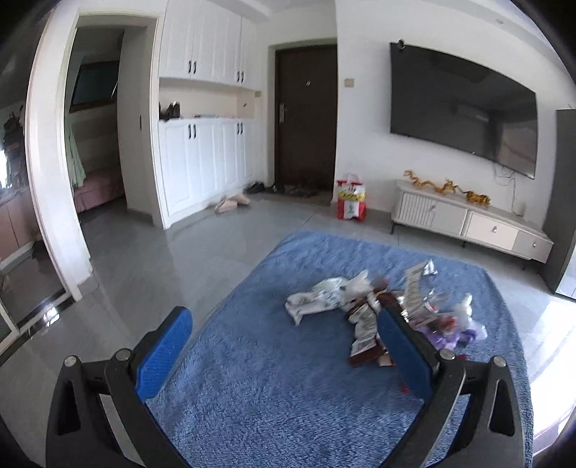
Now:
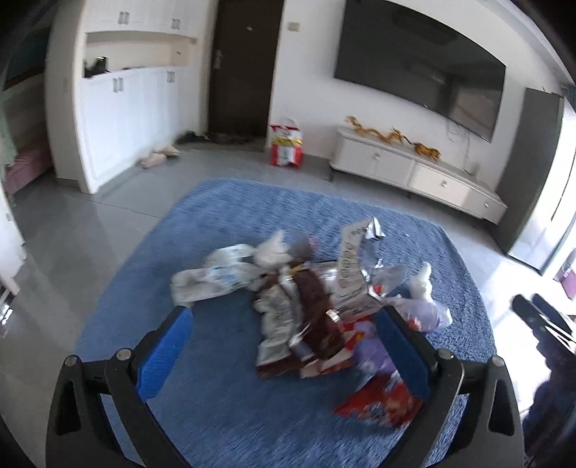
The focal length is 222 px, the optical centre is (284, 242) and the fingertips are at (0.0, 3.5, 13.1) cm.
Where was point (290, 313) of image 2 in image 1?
[374, 322]
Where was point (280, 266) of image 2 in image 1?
[367, 293]
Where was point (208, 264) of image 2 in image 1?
[316, 289]
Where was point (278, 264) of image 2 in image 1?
[365, 292]
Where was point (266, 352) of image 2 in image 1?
[358, 347]
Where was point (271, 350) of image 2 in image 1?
[362, 345]
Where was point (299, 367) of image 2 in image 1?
[380, 355]
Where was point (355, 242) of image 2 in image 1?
[416, 278]
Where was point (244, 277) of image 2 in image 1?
[342, 299]
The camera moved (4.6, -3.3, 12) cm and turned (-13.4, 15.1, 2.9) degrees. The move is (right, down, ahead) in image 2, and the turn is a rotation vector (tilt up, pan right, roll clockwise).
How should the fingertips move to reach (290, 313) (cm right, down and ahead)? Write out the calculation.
In image 1: (374, 322)
Lens distortion: too large to triangulate
Depth by eye ≈ 21.0 cm
Right of the camera ≈ 0.5 cm
Down from the camera ≈ 7.0 cm
Offset = (right, down, depth) − fingertips = (0.5, 7.0, 21.0) − (0.0, 3.5, 13.1) = (0.5, 3.5, 7.9) cm
If I closed now, would that point be between the fingertips? no
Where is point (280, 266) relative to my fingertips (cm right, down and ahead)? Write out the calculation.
In image 1: (367, 293)
Lens distortion: too large to triangulate
Depth by eye ≈ 27.2 cm
Right of the camera = (x − centre x) × depth ÷ focal length = (280 − 284) × 27.2 ÷ 222 = -0.5 cm
Down from the camera = (y − centre y) × depth ÷ focal length = (266 − 242) × 27.2 ÷ 222 = 2.9 cm
Offset = (right, down, depth) − fingertips = (-0.5, 2.9, 27.2) − (0.0, 3.5, 13.1) = (-0.5, -0.6, 14.1) cm
If I closed now, would that point be between the fingertips? no
